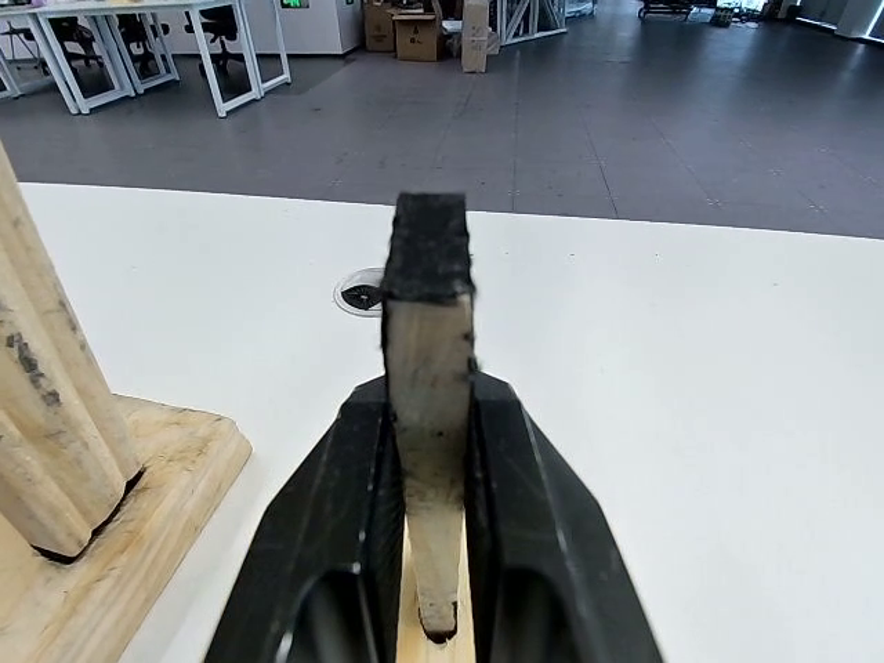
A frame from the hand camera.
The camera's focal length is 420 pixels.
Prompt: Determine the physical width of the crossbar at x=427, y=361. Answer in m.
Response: Roughly 0.013 m

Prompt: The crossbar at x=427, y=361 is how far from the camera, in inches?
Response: Roughly 2.5 in

